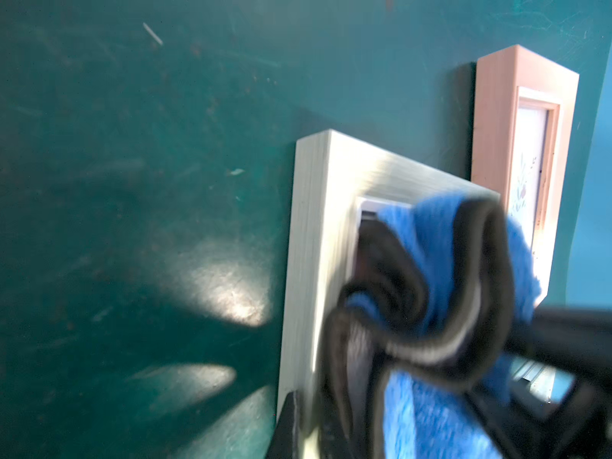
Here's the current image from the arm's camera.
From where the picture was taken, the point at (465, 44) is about 14.4cm away.
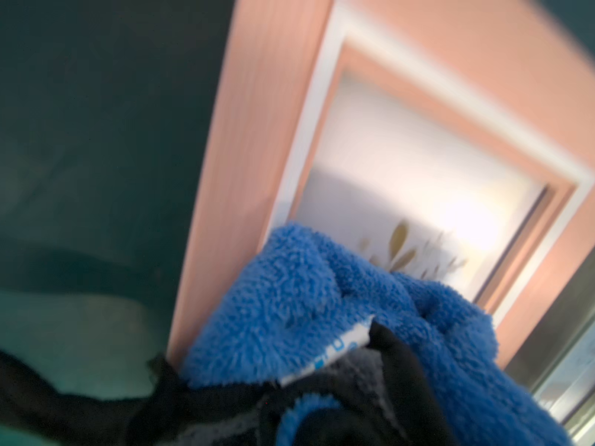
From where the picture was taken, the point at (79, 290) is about 7.4cm away.
